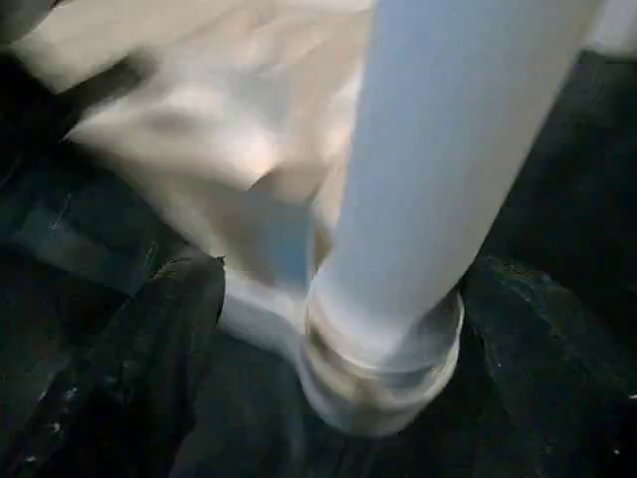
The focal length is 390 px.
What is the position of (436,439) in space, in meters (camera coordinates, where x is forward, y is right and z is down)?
(0.197, 0.060, 0.101)

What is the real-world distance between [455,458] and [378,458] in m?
0.04

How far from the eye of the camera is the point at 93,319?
0.733 ft

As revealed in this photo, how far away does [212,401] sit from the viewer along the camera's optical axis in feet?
0.65

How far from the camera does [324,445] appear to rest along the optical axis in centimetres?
19.0

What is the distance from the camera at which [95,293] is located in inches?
9.32

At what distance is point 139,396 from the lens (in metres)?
0.06

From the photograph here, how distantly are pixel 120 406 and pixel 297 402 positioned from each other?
0.16m

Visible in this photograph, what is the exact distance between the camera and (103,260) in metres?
0.26

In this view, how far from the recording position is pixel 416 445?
194 millimetres

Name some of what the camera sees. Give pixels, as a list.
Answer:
- leg (439, 200)

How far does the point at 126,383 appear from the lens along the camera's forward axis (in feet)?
0.20

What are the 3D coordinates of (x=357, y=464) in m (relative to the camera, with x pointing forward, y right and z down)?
(0.186, 0.019, 0.107)

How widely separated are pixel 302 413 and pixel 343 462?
0.03 metres
